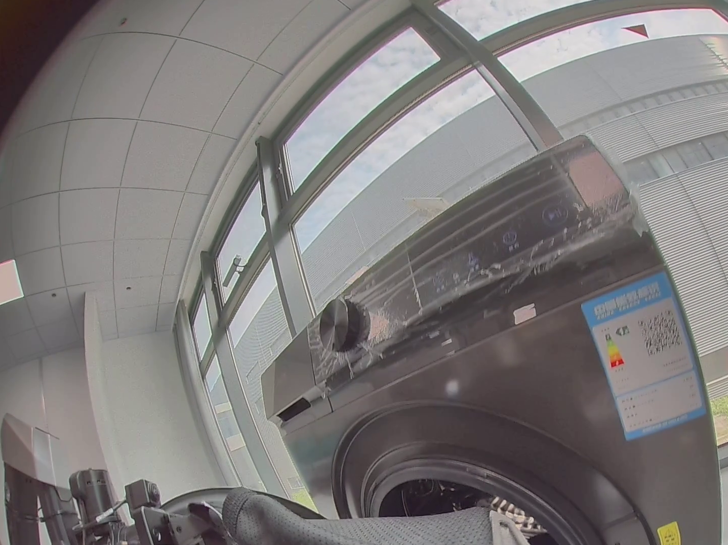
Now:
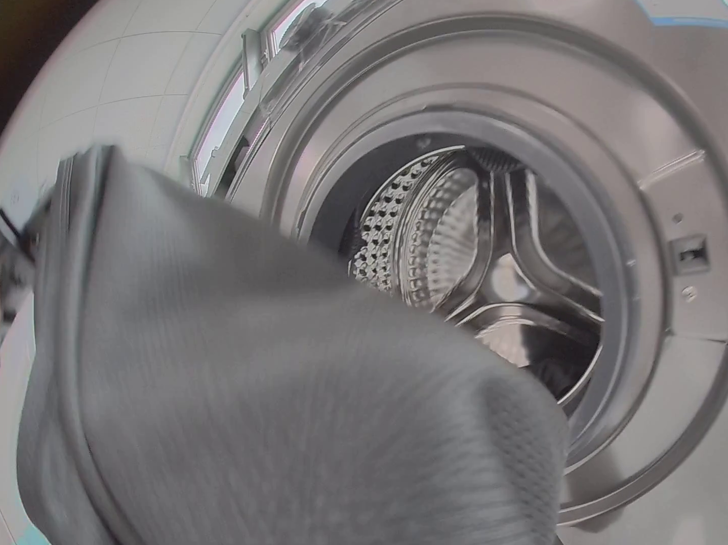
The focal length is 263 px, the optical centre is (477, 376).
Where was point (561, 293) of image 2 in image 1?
hidden
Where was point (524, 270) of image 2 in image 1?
hidden
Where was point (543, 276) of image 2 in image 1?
hidden
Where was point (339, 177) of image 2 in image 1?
[406, 479]
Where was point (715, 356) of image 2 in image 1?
out of view
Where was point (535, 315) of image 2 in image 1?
hidden
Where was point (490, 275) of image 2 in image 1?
hidden
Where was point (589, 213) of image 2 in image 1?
[568, 540]
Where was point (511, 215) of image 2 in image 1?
hidden
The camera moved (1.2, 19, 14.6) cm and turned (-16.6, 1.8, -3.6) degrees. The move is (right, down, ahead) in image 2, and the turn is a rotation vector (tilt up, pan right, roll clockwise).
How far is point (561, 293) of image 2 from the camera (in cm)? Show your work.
Match in image 1: hidden, so can't triangulate
Depth by eye ≈ 41.2 cm
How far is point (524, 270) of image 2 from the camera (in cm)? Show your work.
Match in image 1: hidden, so can't triangulate
Depth by eye ≈ 41.2 cm
